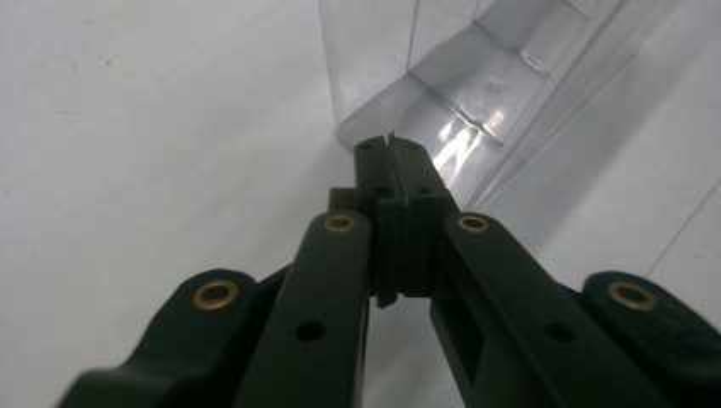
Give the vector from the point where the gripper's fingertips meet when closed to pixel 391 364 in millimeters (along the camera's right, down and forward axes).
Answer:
(5, 52, 1)

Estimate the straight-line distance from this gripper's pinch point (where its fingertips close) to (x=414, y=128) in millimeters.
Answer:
42

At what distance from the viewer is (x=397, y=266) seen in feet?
0.290

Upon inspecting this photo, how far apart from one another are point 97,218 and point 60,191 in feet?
0.064

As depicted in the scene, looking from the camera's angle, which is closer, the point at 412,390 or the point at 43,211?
the point at 412,390

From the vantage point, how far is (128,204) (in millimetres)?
129

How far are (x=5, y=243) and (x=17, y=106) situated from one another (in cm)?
6.0

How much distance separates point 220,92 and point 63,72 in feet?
0.225

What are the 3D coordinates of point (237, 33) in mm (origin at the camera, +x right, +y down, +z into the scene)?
(-55, -76, 162)

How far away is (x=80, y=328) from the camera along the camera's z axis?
11.2 cm

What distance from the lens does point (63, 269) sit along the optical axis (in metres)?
0.120

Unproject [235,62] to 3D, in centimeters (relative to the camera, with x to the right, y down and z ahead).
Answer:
(-5.3, -6.0, 15.5)

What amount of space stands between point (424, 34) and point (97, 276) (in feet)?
0.510

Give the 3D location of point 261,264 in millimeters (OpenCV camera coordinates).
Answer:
(-33, 20, 121)

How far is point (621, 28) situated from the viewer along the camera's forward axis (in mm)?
161

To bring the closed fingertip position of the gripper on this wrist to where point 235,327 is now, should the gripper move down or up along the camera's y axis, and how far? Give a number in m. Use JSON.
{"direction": "down", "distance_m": 0.024}

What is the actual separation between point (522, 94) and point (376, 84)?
59 millimetres

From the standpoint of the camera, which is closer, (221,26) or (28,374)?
(28,374)

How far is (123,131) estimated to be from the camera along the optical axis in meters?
0.141

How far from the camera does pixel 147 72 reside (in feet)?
0.502

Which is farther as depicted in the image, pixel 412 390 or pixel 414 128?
pixel 414 128

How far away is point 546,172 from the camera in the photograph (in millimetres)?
134

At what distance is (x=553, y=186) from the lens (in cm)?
13.2

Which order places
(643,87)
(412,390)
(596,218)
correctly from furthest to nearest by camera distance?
(643,87)
(596,218)
(412,390)

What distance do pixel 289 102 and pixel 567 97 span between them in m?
0.111

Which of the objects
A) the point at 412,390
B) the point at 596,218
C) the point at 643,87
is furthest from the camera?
the point at 643,87

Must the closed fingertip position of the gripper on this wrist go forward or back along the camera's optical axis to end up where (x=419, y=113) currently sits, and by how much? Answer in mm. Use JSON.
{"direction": "forward", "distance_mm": 35}
